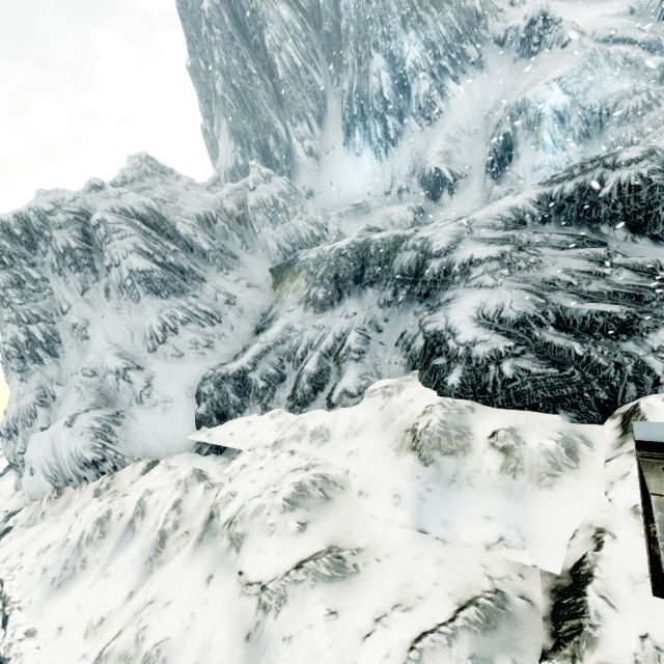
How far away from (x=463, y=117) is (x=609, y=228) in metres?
16.6

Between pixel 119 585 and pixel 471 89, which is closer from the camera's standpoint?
pixel 119 585

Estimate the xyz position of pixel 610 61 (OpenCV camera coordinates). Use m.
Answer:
(12.86, -12.48, 15.33)

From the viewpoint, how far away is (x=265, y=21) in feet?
93.5

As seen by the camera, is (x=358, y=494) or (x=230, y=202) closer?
(x=358, y=494)

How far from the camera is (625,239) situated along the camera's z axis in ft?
28.0

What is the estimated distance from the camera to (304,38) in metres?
28.8

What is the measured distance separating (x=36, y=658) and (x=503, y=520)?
929cm

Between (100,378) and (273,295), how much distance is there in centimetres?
857

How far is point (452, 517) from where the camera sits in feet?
18.4

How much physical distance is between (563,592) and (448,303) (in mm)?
6425

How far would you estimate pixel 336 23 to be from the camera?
27.7 metres

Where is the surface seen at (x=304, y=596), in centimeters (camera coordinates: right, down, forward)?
(-42, 400, 503)

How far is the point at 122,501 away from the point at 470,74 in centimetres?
2899

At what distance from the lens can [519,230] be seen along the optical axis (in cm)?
966

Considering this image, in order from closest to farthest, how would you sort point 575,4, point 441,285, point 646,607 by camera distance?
point 646,607 < point 441,285 < point 575,4

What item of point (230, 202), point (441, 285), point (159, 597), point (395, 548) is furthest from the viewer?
point (230, 202)

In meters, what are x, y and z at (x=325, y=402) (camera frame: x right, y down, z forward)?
(-0.20, 2.10, 9.97)

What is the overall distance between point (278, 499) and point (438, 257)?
8055 mm

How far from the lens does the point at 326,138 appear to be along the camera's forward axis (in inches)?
1149

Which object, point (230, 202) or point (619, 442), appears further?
point (230, 202)

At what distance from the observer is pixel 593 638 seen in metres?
3.47

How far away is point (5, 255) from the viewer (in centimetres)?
1518
